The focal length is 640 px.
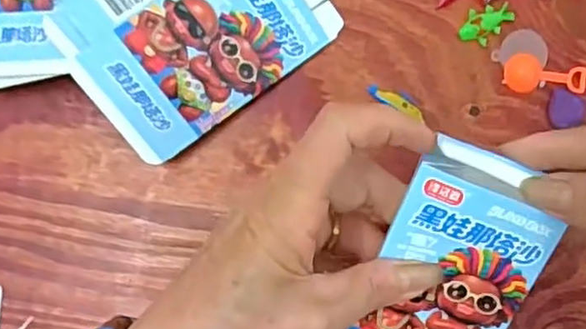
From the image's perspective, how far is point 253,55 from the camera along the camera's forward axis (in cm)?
36.8

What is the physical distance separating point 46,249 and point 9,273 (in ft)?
0.075

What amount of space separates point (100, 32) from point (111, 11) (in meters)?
0.012

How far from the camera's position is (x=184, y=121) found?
36.4 cm

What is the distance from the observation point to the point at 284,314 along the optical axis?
22.8 cm

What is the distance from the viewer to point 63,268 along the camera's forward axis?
37.7 cm

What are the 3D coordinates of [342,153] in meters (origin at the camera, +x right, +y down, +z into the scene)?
(0.019, -0.003, 0.233)

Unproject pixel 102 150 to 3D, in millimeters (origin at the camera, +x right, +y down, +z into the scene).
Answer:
(-100, -5, 383)

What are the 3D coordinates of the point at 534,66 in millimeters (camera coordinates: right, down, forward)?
(141, -57, 362)

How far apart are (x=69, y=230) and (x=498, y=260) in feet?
0.787

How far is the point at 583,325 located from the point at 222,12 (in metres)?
0.268

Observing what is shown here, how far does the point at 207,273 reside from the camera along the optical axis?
23.5cm

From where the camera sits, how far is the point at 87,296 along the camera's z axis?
0.375 m

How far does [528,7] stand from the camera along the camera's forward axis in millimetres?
370

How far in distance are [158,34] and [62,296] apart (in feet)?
0.494

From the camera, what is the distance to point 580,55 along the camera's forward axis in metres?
0.365

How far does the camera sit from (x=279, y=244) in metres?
0.229

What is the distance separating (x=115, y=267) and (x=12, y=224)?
0.057 metres
